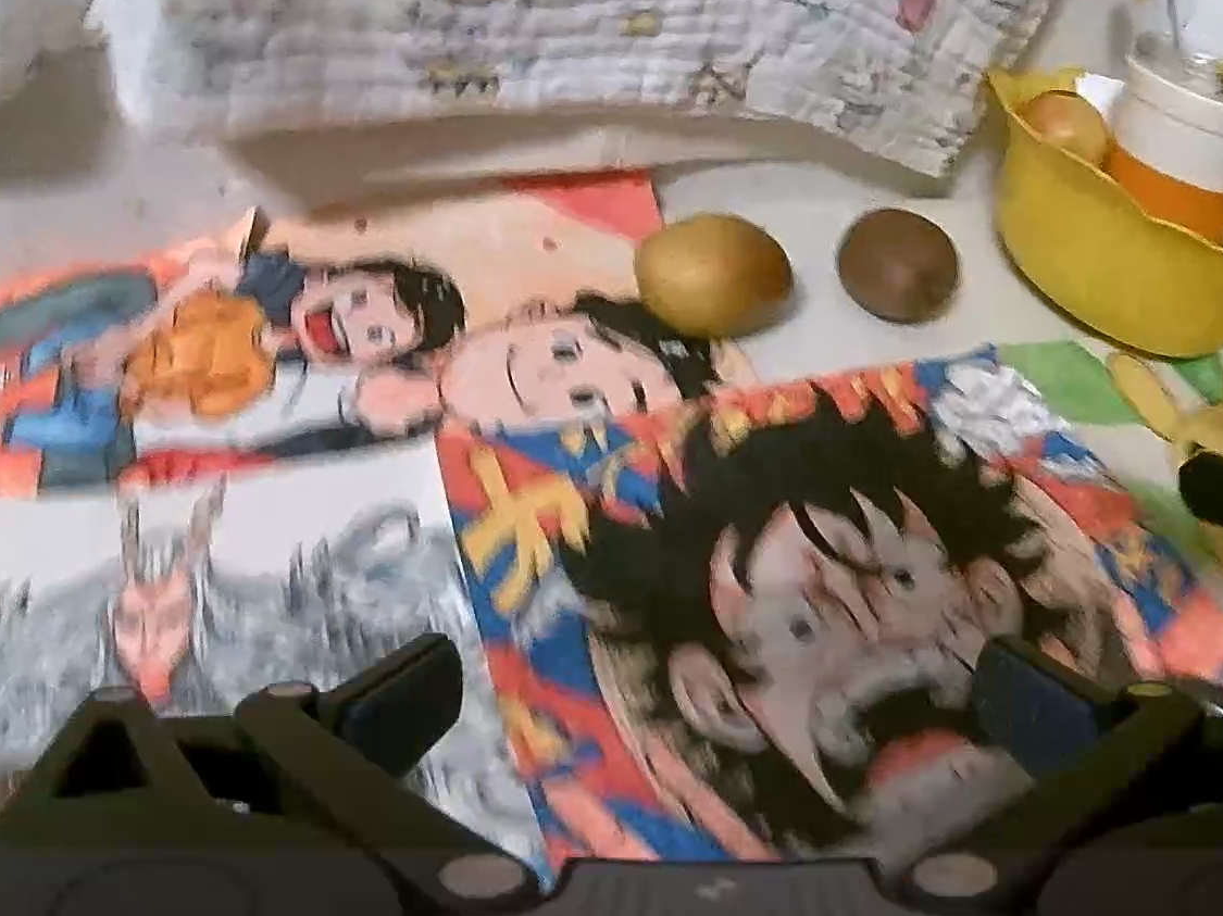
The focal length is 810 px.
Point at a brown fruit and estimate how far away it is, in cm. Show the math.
Location: (897, 264)
Edges: (841, 238), (955, 294)
Size in the image = sqrt((955 - 841)**2 + (294 - 238)**2) = 127 px
Physical size ~ 6.2 cm
Depth = focal length * physical size / size in the image = 810 * 6.2 / 127 = 39.5 cm
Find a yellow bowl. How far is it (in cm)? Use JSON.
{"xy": [1125, 270], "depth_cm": 36.0}
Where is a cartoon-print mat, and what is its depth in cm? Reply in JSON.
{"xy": [516, 498], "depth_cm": 27.4}
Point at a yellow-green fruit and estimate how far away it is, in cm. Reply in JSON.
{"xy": [712, 272], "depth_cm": 32.2}
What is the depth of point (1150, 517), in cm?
30.5
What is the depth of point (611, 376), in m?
0.329
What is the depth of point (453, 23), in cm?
28.3
